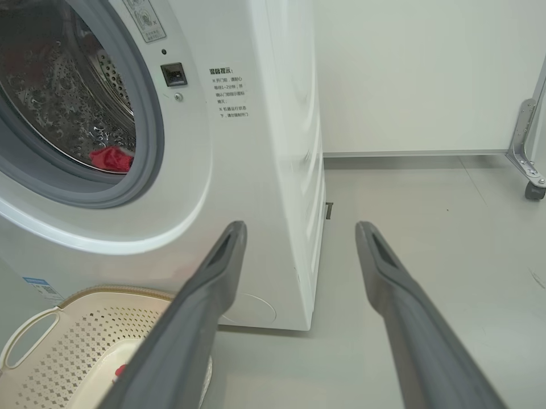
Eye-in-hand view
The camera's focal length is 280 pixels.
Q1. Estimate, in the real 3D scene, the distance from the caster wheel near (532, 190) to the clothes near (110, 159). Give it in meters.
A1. 0.954 m

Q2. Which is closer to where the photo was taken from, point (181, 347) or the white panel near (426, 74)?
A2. point (181, 347)

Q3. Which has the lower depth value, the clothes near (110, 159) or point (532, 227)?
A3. the clothes near (110, 159)

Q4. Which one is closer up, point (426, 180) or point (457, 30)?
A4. point (457, 30)

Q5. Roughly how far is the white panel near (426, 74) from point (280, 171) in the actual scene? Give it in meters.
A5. 0.661 m

